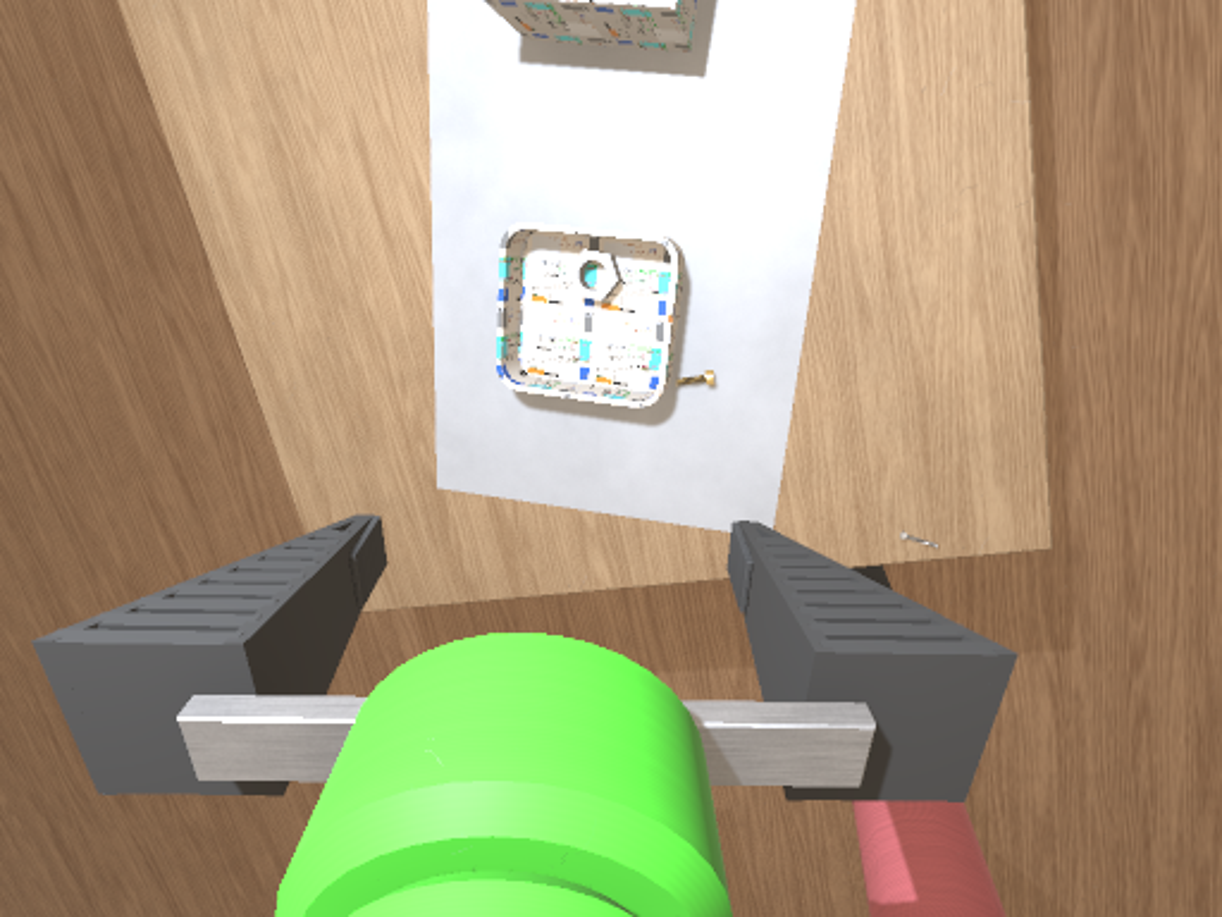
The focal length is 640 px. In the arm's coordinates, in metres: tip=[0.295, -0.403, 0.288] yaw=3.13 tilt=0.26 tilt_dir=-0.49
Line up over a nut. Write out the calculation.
Nut: pixel (581, 280)
Where the gripper would land: (688, 365)
Offset right in the picture ≈ -0.079 m
Offset up in the picture ≈ 0.059 m
Picture right, in the arm's axes = (cos(yaw), sin(yaw)) = (cos(3.13), sin(3.13)) = (-1.000, 0.012)
Picture up, in the arm's axes = (-sin(yaw), cos(yaw)) = (-0.012, -1.000)
Move = offset right × picture right + offset up × picture up = -0.079 × (-1.000, 0.012) + 0.059 × (-0.012, -1.000) = (0.078, -0.060) m
Target = tip + move = (0.295, -0.403) + (0.078, -0.060) = (0.373, -0.463) m
Distance to move = √(0.078² + (-0.060)²) = 0.098 m
Lined up before the move (within 0.02 m)? 0.098 ≥ 0.02, so no
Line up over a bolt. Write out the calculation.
Bolt: pixel (698, 378)
Where the gripper would land: (688, 365)
Offset right in the picture ≈ 0.008 m
Offset up in the picture ≈ -0.009 m
Picture right, in the arm's axes = (cos(yaw), sin(yaw)) = (cos(3.13), sin(3.13)) = (-1.000, 0.012)
Picture up, in the arm's axes = (-sin(yaw), cos(yaw)) = (-0.012, -1.000)
Move = offset right × picture right + offset up × picture up = 0.008 × (-1.000, 0.012) + (-0.009) × (-0.012, -1.000) = (-0.008, 0.009) m
Target = tip + move = (0.295, -0.403) + (-0.008, 0.009) = (0.287, -0.394) m
Distance to move = √((-0.008)² + 0.009²) = 0.012 m
Lined up before the move (within 0.02 m)? 0.012 < 0.02, so yes
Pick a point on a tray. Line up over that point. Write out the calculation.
Tray: pixel (581, 328)
Where the gripper would land: (688, 365)
Offset right in the picture ≈ -0.082 m
Offset up in the picture ≈ 0.024 m
Picture right, in the arm's axes = (cos(yaw), sin(yaw)) = (cos(3.13), sin(3.13)) = (-1.000, 0.012)
Picture up, in the arm's axes = (-sin(yaw), cos(yaw)) = (-0.012, -1.000)
Move = offset right × picture right + offset up × picture up = -0.082 × (-1.000, 0.012) + 0.024 × (-0.012, -1.000) = (0.082, -0.025) m
Target = tip + move = (0.295, -0.403) + (0.082, -0.025) = (0.377, -0.428) m
Distance to move = √(0.082² + (-0.025)²) = 0.086 m
Lined up before the move (within 0.02 m)? 0.086 ≥ 0.02, so no
